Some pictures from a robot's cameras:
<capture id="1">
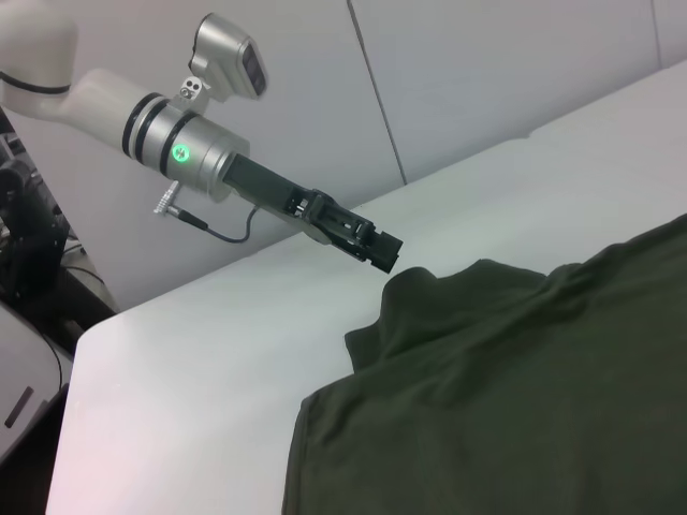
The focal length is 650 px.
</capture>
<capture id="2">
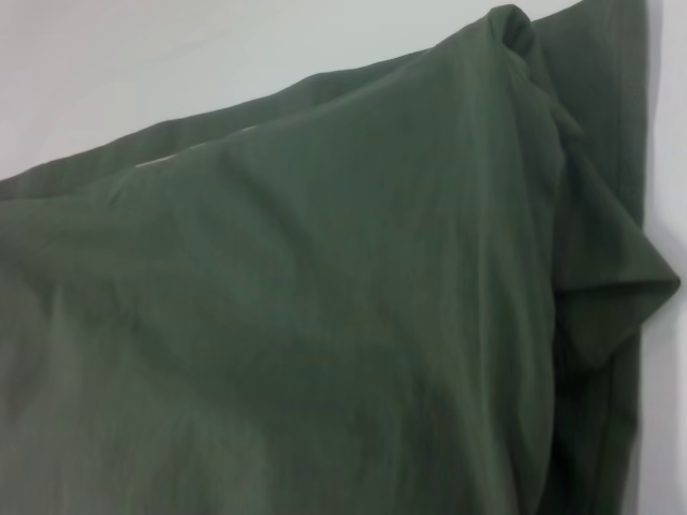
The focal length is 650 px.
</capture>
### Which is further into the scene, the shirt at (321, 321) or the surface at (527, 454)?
The shirt at (321, 321)

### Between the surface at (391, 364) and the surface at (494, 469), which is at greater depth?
The surface at (391, 364)

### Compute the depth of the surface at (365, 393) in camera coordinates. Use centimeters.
26.6cm

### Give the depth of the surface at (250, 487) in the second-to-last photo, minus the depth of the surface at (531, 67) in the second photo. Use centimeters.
14.0cm

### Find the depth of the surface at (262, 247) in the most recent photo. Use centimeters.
32.9cm

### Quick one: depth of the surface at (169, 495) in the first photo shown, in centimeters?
45.3cm

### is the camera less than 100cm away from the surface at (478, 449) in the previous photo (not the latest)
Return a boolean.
True

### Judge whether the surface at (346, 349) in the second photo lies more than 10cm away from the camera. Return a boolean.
True

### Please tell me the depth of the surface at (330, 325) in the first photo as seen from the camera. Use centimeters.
57.9cm

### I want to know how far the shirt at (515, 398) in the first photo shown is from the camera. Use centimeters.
41.5cm

